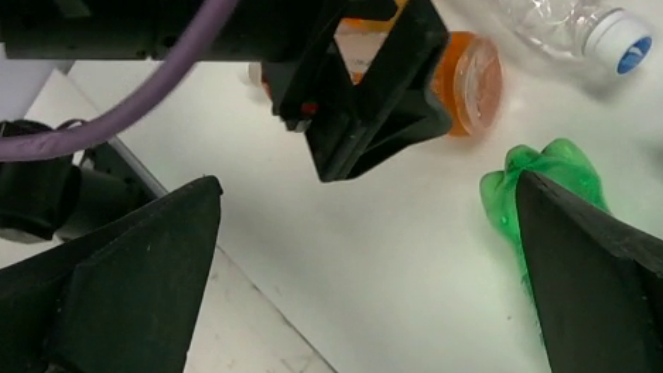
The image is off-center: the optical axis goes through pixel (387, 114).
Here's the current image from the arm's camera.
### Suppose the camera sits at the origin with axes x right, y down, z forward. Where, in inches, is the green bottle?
(3.5, 0.9, 11.2)

